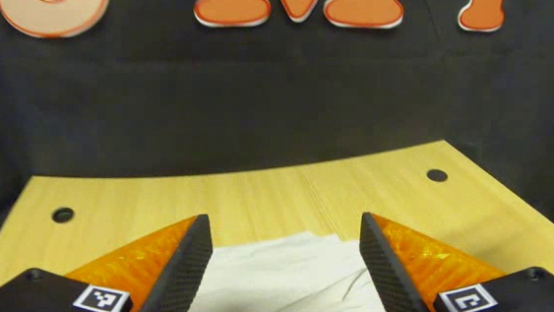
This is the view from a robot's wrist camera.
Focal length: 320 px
Where along the depth axis is pixel (339,113), counting from the camera, in inches?
about 23.7 inches

How far does pixel (169,78) lie from the point of view of this shot, in inches?
about 19.8 inches

Is pixel (396,290) more in the foreground than pixel (310,224)? Write 1 for yes and 0 for no.
1

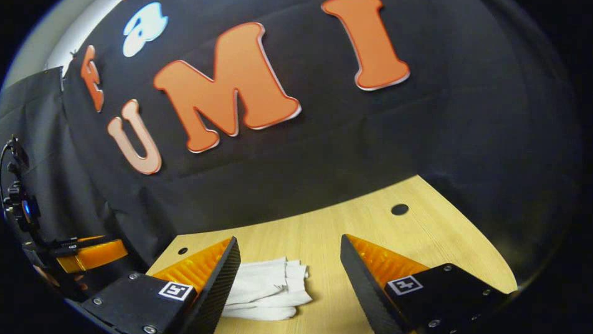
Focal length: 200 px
Where along the depth axis is pixel (321,156), counting from the camera, in inches?
about 21.3 inches

How far does pixel (279,271) lie from the point of view of this shot, in inches?
about 16.9 inches

Is pixel (386,174) more in the foreground than pixel (410,271)? Write 1 for yes and 0 for no.
0

